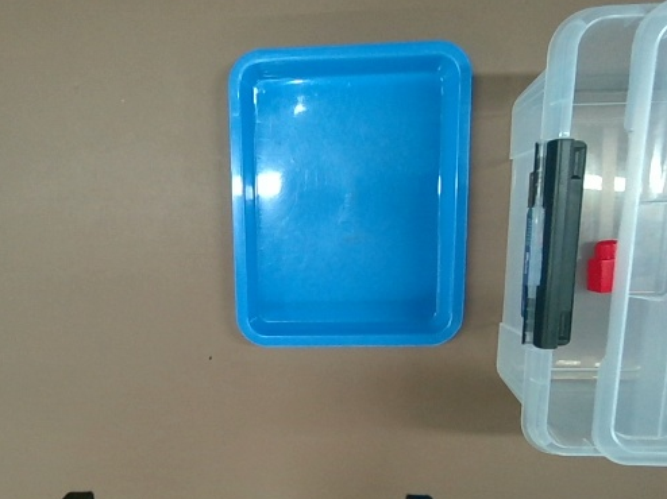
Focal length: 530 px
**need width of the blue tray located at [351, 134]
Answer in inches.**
10.4 inches, roughly.

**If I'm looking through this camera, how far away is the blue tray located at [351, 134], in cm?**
Roughly 60.3 centimetres from the viewpoint.

